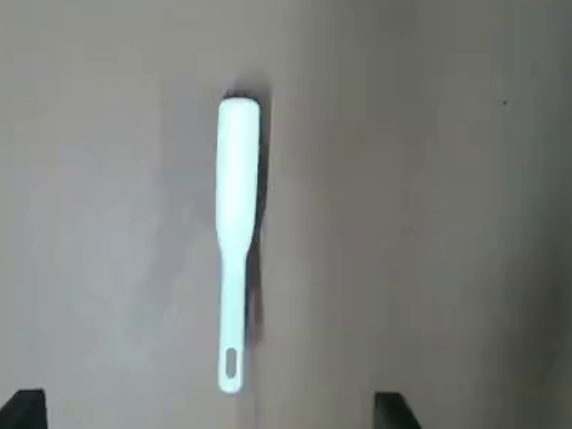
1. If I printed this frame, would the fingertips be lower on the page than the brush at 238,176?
yes
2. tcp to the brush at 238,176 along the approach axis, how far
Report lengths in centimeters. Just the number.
38.1
